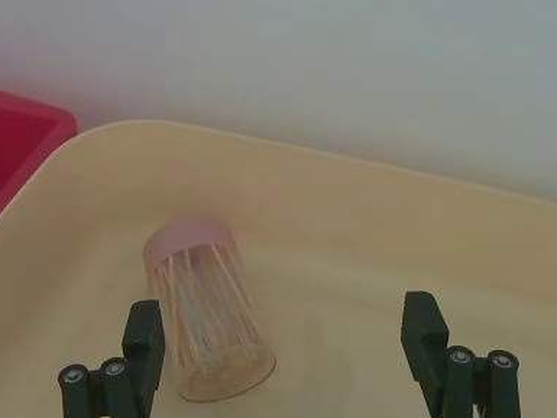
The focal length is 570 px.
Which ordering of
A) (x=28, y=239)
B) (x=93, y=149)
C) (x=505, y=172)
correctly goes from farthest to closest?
(x=505, y=172) → (x=93, y=149) → (x=28, y=239)

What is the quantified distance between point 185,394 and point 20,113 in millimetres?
174

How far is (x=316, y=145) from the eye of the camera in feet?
1.129

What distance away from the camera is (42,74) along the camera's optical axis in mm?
361

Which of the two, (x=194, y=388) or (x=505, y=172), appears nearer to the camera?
(x=194, y=388)

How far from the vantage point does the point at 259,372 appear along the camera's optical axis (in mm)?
272

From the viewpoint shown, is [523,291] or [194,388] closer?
[194,388]

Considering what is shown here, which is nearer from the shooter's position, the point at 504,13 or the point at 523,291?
the point at 504,13

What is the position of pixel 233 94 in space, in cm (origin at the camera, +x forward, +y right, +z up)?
(33.6, -2.7, 6.8)

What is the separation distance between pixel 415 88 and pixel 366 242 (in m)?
0.090

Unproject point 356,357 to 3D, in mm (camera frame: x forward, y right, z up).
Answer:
(305, 41, -79)

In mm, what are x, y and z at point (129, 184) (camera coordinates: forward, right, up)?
(318, -84, 14)

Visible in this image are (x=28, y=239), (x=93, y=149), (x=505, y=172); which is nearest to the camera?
(x=28, y=239)

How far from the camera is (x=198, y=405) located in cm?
27.5

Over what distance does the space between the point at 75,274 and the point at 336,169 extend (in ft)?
0.504

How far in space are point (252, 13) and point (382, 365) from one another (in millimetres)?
199

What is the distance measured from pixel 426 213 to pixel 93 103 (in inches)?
8.64

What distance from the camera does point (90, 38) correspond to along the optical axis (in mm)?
335

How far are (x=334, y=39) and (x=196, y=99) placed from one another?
0.312 feet

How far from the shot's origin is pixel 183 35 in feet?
1.044

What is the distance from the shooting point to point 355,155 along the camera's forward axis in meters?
0.342

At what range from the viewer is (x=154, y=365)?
0.156m

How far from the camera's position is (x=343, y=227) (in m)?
0.325
